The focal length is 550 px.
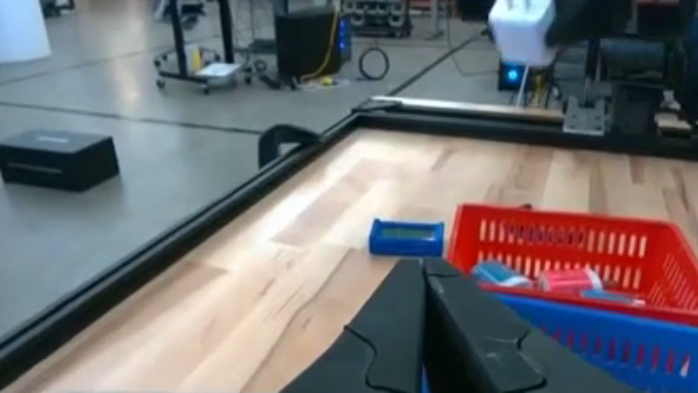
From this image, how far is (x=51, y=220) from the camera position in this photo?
252.0 cm

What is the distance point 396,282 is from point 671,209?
1.718ft

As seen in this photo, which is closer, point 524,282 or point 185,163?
point 524,282

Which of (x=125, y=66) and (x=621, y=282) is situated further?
(x=125, y=66)

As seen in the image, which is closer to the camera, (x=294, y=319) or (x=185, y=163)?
(x=294, y=319)

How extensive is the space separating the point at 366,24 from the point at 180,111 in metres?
2.280

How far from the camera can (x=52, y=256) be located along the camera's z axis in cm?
222.6

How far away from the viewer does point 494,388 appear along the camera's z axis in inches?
2.43

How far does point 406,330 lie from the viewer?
2.89 inches

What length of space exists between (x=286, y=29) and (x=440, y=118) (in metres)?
3.902

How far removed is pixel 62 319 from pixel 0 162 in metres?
3.162

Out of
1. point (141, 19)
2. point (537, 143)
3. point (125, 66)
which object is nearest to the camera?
point (537, 143)

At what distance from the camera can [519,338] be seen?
0.071m

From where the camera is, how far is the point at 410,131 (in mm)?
762

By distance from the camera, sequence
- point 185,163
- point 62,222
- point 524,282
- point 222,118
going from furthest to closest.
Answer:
point 222,118, point 185,163, point 62,222, point 524,282

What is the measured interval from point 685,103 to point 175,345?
913mm

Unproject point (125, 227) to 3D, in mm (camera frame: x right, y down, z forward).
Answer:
(-983, 136, 2433)

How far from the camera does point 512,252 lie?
40.4cm

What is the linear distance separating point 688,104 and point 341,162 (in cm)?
64.7

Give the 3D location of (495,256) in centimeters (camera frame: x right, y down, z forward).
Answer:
(11.2, 4.5, 40.9)

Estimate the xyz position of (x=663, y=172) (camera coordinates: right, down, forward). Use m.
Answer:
(0.357, -0.027, 0.597)

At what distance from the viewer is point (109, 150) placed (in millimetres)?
3003

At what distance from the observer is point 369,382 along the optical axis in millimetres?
60
